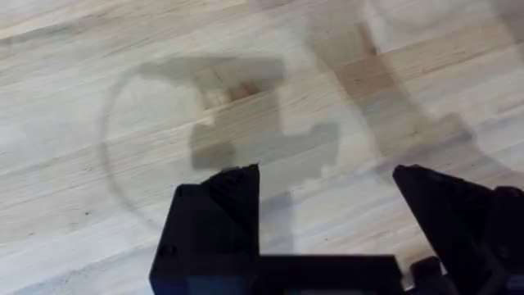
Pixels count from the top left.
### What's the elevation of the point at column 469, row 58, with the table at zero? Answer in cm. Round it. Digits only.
0

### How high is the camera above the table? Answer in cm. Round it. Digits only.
38

